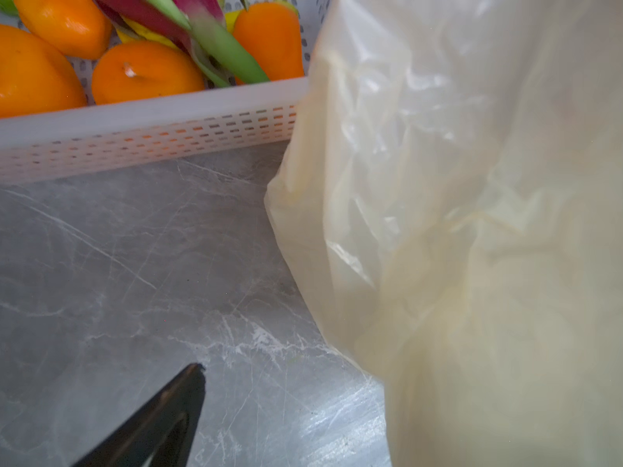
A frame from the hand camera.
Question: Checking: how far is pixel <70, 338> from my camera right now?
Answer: That's 8.1 inches.

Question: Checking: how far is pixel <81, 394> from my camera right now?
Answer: That's 7.8 inches.

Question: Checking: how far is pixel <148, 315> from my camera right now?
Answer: That's 8.3 inches.

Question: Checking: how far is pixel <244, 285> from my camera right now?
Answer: That's 8.6 inches.

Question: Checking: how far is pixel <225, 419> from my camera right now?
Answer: That's 7.8 inches.

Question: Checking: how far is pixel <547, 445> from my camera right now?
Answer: That's 2.4 inches.

